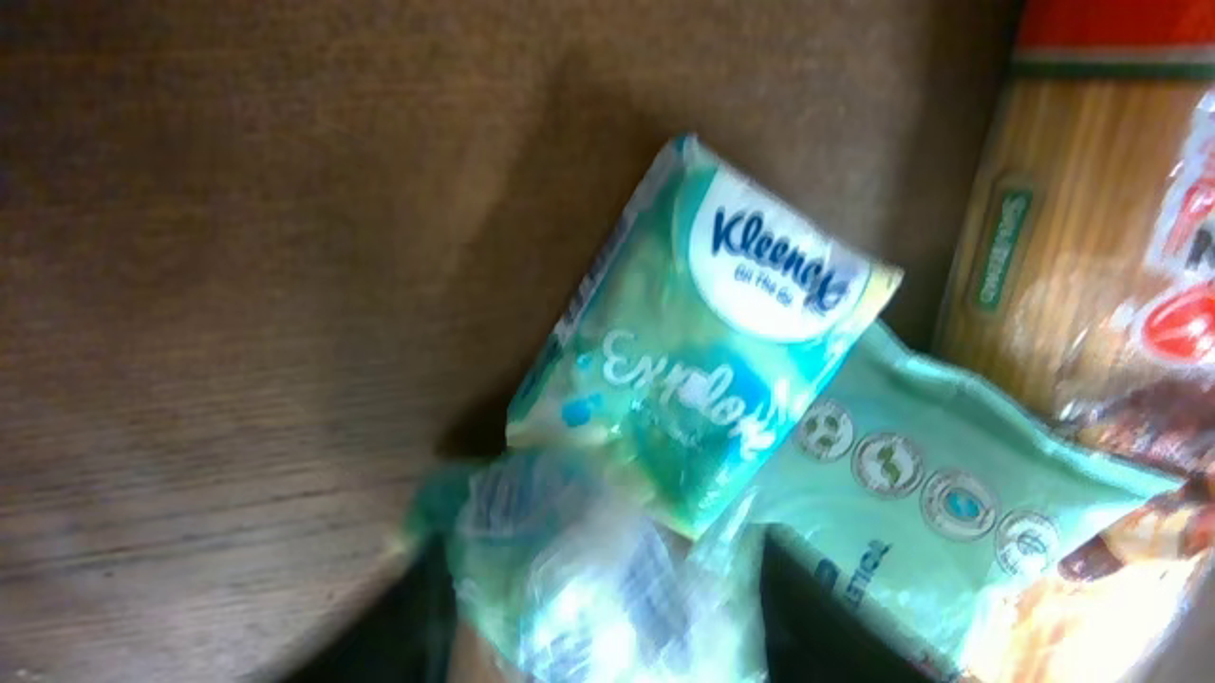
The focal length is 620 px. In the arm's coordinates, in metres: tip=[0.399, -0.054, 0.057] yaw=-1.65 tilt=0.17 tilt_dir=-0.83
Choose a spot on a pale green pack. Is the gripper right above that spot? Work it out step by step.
Pale green pack: pixel (931, 499)
Going straight down, the gripper lands at: (593, 495)
Gap right in the image ≈ 0.075 m
Gap up in the image ≈ -0.012 m
Image right, in the arm's axes = (cos(yaw), sin(yaw)) = (cos(-1.65), sin(-1.65)) = (-0.079, -0.997)
Image up, in the arm's axes = (-sin(yaw), cos(yaw)) = (0.997, -0.079)
Move = gap right · image right + gap up · image up = 0.075 · (-0.079, -0.997) + (-0.012) · (0.997, -0.079) = (-0.018, -0.074) m
New position = tip + move = (0.399, -0.054) + (-0.018, -0.074) = (0.381, -0.128) m
Distance to move = √((-0.018)² + (-0.074)²) = 0.076 m
Lined up (within 0.02 m)? 0.076 ≥ 0.02, so no
